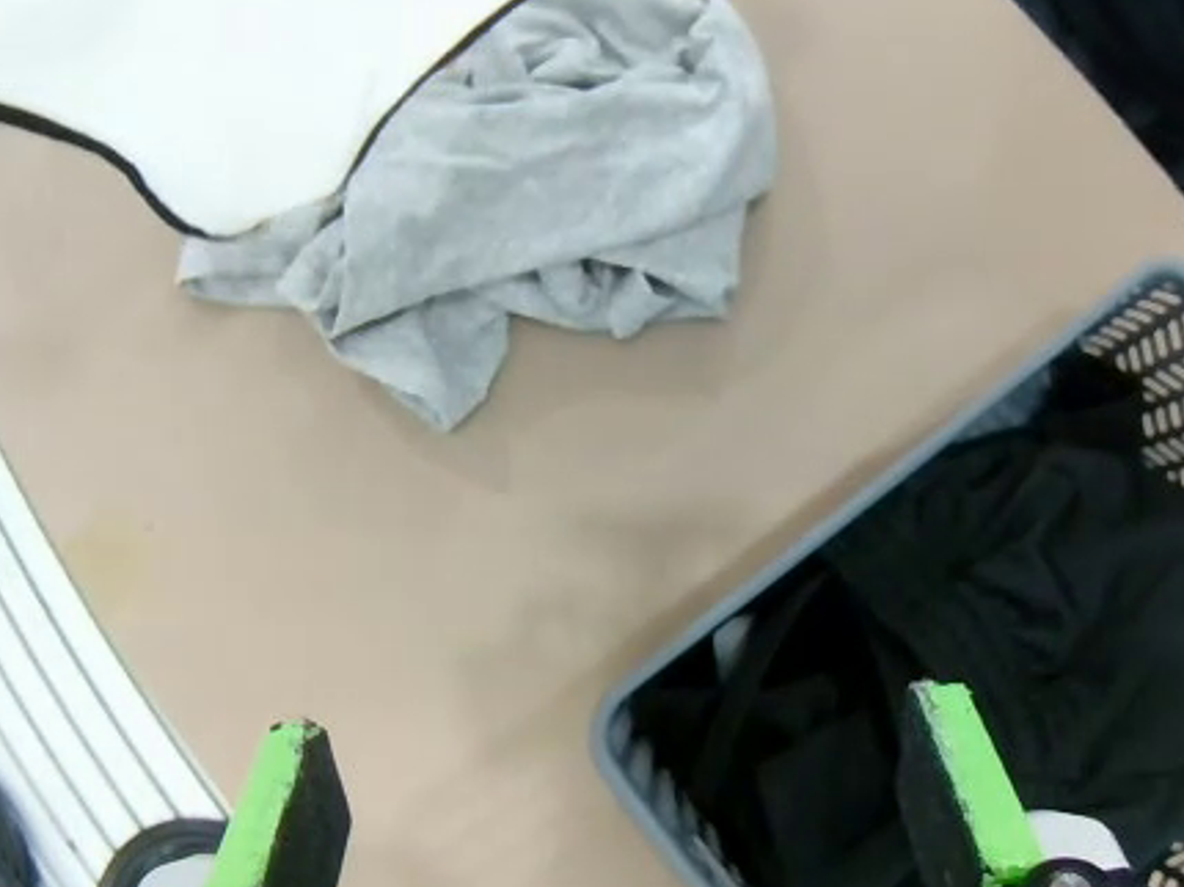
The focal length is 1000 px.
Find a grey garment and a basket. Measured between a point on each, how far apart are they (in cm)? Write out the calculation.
Grey garment: at (565, 180), depth ≈ 40.6 cm
Basket: at (1157, 331), depth ≈ 40.0 cm
Offset in the image plane ≈ 26.4 cm
Depth offset = 40.6 − 40.0 = 0.6 cm
Distance = √(offset in the image plane² + depth offset²) = √(26.4² + 0.6²) = 26.4 cm
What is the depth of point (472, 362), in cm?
45.3
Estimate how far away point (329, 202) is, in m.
0.426
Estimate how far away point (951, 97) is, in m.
0.499
